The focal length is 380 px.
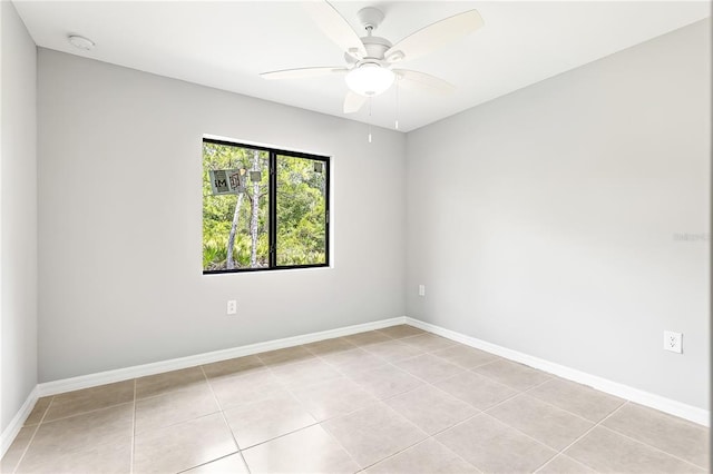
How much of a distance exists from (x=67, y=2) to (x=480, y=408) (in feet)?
11.5

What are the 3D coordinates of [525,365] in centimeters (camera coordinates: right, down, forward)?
(143, 109, 322)

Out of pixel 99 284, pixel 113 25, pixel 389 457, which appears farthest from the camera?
pixel 99 284

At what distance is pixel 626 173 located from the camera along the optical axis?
8.63ft

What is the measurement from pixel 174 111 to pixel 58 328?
1.83 meters

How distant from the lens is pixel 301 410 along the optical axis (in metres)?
2.47

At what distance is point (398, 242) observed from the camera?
4.54 m

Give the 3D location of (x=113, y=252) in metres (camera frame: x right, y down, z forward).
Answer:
(-1.83, 0.11, 2.87)

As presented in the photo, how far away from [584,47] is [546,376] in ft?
7.97

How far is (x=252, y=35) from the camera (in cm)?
250

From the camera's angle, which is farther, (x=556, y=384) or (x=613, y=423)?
(x=556, y=384)

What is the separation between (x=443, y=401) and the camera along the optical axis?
2.60 meters

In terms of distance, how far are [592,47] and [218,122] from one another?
2.90 meters

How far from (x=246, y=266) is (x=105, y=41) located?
2.00m

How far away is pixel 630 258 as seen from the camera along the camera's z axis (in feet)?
8.59

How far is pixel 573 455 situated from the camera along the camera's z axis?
6.63 feet

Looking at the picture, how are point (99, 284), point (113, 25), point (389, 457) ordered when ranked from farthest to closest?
1. point (99, 284)
2. point (113, 25)
3. point (389, 457)

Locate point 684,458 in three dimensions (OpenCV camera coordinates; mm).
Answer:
(1717, 1163, 1995)

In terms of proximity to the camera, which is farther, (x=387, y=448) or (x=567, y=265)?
(x=567, y=265)

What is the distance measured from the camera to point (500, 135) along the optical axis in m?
3.46

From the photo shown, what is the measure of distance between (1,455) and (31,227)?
1346mm

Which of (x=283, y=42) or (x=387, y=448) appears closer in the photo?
(x=387, y=448)

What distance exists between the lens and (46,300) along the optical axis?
104 inches
